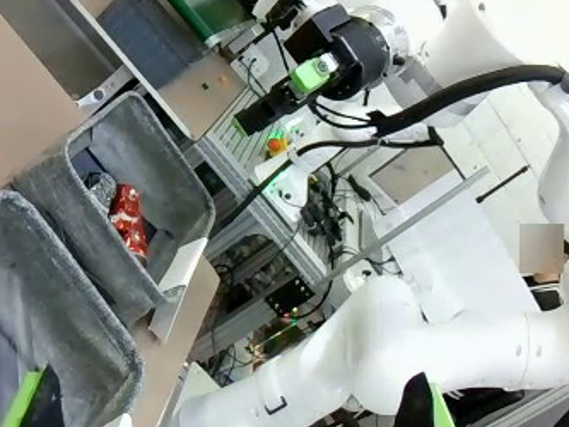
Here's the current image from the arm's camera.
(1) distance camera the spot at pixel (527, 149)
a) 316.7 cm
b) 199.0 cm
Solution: a
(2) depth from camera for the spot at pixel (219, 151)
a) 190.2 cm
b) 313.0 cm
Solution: a
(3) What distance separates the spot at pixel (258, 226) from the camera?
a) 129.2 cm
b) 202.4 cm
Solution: b
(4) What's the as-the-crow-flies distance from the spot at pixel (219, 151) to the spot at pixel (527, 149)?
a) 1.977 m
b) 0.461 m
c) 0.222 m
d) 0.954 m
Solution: a
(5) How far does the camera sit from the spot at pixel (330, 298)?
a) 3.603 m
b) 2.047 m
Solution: b
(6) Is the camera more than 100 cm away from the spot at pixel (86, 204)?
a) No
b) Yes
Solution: a
